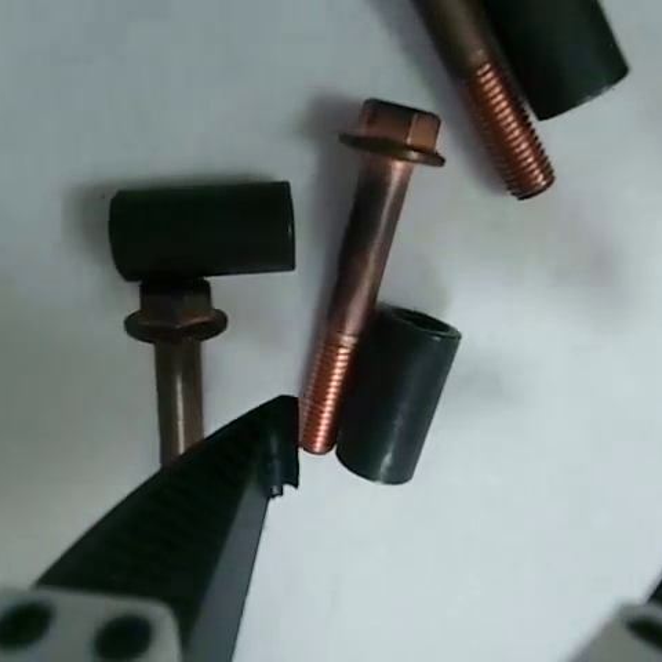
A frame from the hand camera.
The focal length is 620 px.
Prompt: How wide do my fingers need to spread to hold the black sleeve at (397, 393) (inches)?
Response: The estimated width of the black sleeve at (397, 393) is 0.7 in.

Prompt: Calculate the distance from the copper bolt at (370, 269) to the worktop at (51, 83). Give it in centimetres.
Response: Taking depth into account, the copper bolt at (370, 269) and the worktop at (51, 83) are 7.2 cm apart.

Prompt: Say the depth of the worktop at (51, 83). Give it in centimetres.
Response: The camera sees the worktop at (51, 83) at a depth of 12.3 cm.

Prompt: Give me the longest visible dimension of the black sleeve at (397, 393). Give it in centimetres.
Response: Measured end to end, the black sleeve at (397, 393) is approximately 3.7 cm.

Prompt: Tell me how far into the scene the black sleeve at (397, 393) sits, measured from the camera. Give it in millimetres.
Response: The estimated depth of the black sleeve at (397, 393) from the camera is 128 mm.

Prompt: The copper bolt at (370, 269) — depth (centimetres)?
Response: The z-distance from the camera to the copper bolt at (370, 269) is 12.5 cm.

